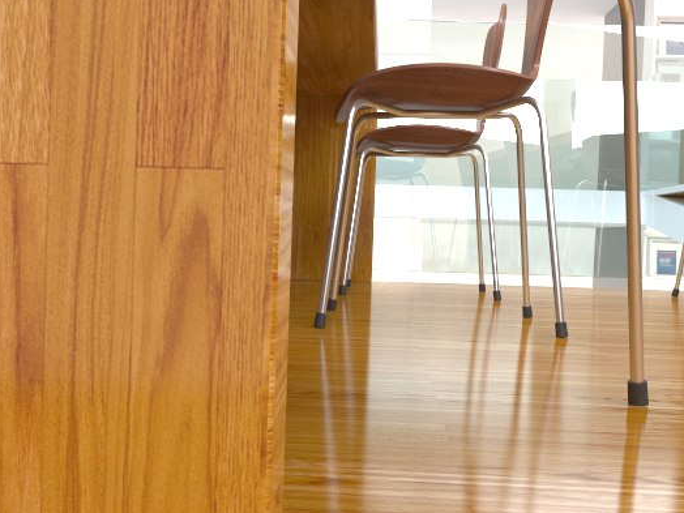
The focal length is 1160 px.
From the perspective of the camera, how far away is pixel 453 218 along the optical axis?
3586 mm

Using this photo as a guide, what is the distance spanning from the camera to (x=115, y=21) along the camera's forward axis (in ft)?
1.02

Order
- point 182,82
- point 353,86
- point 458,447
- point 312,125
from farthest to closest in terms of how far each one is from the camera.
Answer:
point 312,125, point 353,86, point 458,447, point 182,82

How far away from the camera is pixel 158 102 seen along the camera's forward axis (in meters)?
0.31

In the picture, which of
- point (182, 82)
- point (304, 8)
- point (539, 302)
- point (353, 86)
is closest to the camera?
point (182, 82)

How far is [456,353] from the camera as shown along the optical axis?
57.1 inches

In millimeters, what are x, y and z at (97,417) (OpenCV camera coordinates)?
(-67, 44, 312)

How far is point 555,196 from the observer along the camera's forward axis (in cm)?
360

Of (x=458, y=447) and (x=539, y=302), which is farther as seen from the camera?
(x=539, y=302)

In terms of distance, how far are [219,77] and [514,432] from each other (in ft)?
2.01

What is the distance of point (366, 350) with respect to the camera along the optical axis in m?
1.44

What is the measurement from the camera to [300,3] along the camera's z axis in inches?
82.8

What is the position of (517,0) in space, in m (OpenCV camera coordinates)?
(1.61, -2.36, 10.87)

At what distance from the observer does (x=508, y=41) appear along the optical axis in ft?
11.7

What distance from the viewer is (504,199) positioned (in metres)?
3.59

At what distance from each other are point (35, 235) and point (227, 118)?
0.06 m

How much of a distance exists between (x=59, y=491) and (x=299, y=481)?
1.20 ft

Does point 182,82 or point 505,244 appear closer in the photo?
point 182,82

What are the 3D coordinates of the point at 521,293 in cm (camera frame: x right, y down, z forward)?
(48, 10, 312)

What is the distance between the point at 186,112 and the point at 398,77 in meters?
1.49

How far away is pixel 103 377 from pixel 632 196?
2.52 ft

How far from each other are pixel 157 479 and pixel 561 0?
433 inches

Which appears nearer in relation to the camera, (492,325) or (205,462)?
(205,462)
